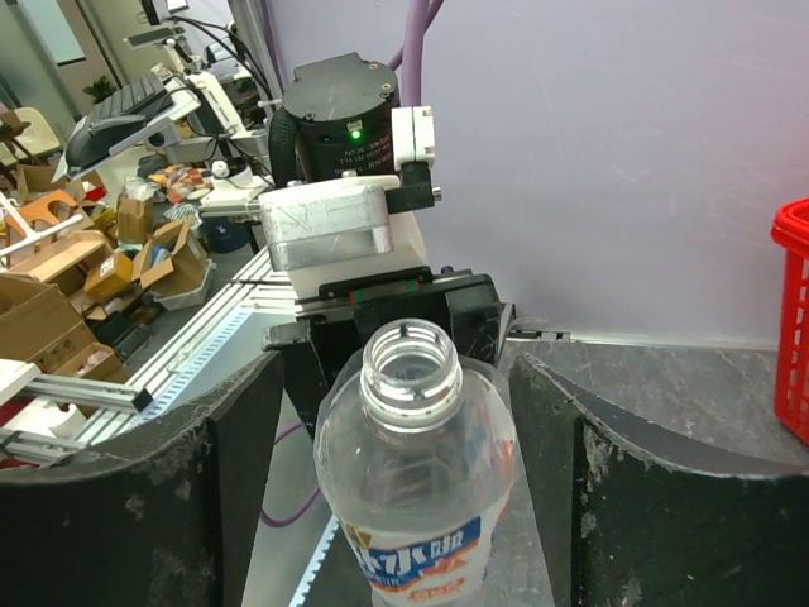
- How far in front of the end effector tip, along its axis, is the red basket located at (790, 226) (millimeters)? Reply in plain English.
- Still 215mm.
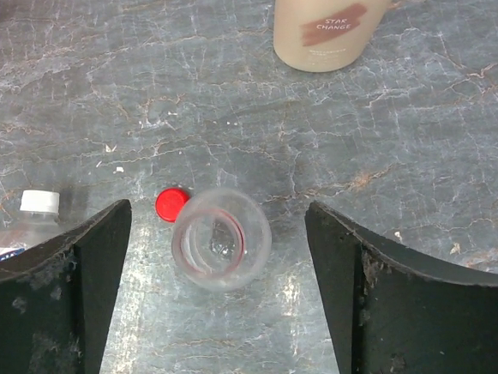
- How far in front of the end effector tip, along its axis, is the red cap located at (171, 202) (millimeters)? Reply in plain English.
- Still 93mm.
